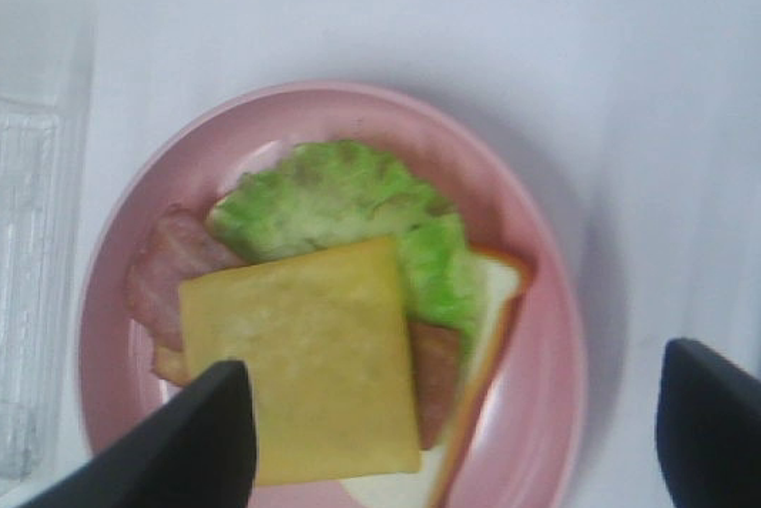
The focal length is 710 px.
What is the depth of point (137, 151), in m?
0.32
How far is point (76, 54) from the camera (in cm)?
32.3
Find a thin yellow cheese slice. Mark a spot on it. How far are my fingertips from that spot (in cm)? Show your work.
Where the fingertips would meet: pixel (443, 402), depth ≈ 12.0 cm
Thin yellow cheese slice: pixel (314, 321), depth ≈ 25.5 cm
Forward = object depth − fingertip depth = 25.5 − 12.0 = 13.5 cm
Right of the fingertips ≈ -4.6 cm
Down from the fingertips ≈ 0.6 cm
Distance = √(forward² + right² + down²) = √(13.5² + (-4.6)² + 0.6²) = 14.3 cm
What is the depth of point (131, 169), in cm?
31.8
